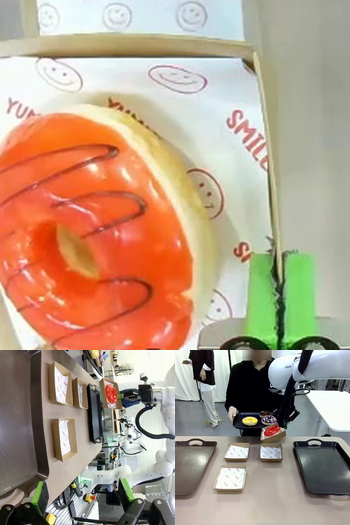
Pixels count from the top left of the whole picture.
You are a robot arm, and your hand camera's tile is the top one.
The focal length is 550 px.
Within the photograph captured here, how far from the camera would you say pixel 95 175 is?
0.156 metres

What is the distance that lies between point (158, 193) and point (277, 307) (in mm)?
45

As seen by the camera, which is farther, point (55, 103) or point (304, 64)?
point (304, 64)

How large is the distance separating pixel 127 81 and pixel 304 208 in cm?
22.7

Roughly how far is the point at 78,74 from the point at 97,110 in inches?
0.56

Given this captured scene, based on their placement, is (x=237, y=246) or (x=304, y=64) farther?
(x=304, y=64)

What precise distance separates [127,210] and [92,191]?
0.012 metres

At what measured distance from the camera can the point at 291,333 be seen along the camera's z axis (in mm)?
117

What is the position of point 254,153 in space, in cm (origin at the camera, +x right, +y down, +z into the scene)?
(2.2, -0.6, 15.0)

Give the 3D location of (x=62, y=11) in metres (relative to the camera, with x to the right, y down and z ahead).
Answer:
(-0.071, -0.098, 0.325)

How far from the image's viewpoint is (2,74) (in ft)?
0.562

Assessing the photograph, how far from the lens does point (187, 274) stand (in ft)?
0.507

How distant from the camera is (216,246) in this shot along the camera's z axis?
16.2cm

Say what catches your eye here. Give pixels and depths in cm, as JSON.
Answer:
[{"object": "red donut", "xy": [86, 232], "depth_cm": 16.1}, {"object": "paper-lined cardboard box", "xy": [239, 88], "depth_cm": 14.6}]

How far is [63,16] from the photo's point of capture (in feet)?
1.069

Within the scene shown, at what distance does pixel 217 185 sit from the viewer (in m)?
0.157

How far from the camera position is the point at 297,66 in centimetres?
32.1

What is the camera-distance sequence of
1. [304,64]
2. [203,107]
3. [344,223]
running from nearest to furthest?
[203,107] → [304,64] → [344,223]
